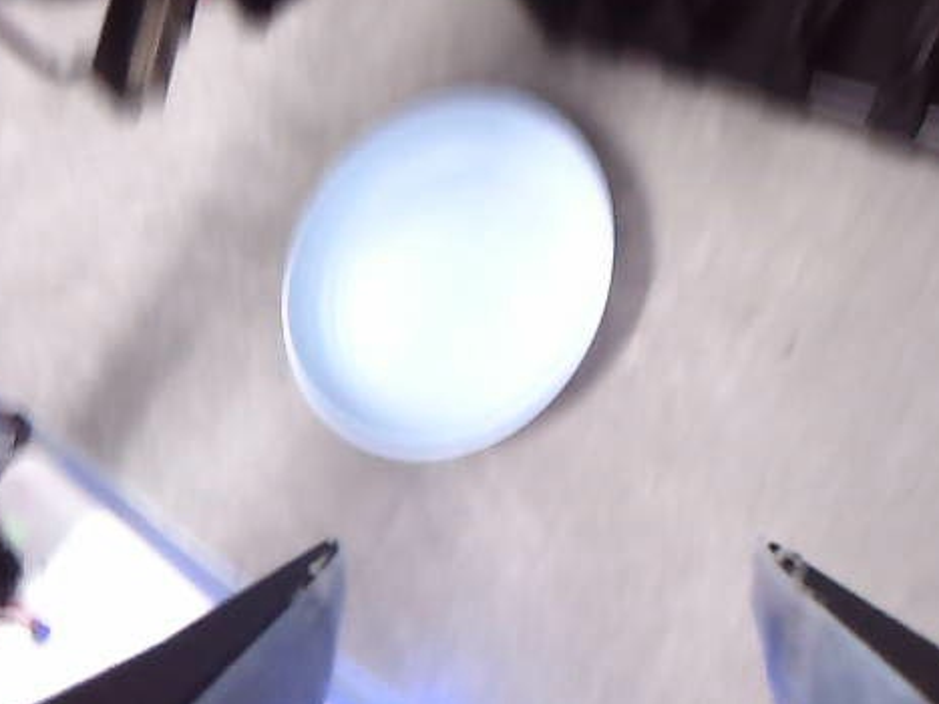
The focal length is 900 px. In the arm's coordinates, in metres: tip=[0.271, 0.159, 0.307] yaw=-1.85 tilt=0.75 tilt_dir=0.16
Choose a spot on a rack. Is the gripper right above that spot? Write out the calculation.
Rack: at (869, 23)
Going straight down, the gripper lands at: (806, 636)
Offset right in the picture ≈ 0.052 m
Offset up in the picture ≈ 0.281 m
Picture right, in the arm's axes = (cos(yaw), sin(yaw)) = (cos(-1.85), sin(-1.85)) = (-0.276, -0.961)
Picture up, in the arm's axes = (-sin(yaw), cos(yaw)) = (0.961, -0.276)
Move = offset right · picture right + offset up · picture up = 0.052 · (-0.276, -0.961) + 0.281 · (0.961, -0.276) = (0.256, -0.128) m
Target = tip + move = (0.271, 0.159) + (0.256, -0.128) = (0.527, 0.031) m
Distance to move = √(0.256² + (-0.128)²) = 0.286 m
Lined up (within 0.02 m)? 0.286 ≥ 0.02, so no
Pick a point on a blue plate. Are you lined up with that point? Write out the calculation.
Blue plate: at (451, 270)
Going straight down, the gripper lands at: (806, 636)
Offset right in the picture ≈ -0.177 m
Offset up in the picture ≈ 0.197 m
Picture right, in the arm's axes = (cos(yaw), sin(yaw)) = (cos(-1.85), sin(-1.85)) = (-0.276, -0.961)
Picture up, in the arm's axes = (-sin(yaw), cos(yaw)) = (0.961, -0.276)
Move = offset right · picture right + offset up · picture up = -0.177 · (-0.276, -0.961) + 0.197 · (0.961, -0.276) = (0.238, 0.116) m
Target = tip + move = (0.271, 0.159) + (0.238, 0.116) = (0.509, 0.275) m
Distance to move = √(0.238² + 0.116²) = 0.265 m
Lined up (within 0.02 m)? 0.265 ≥ 0.02, so no
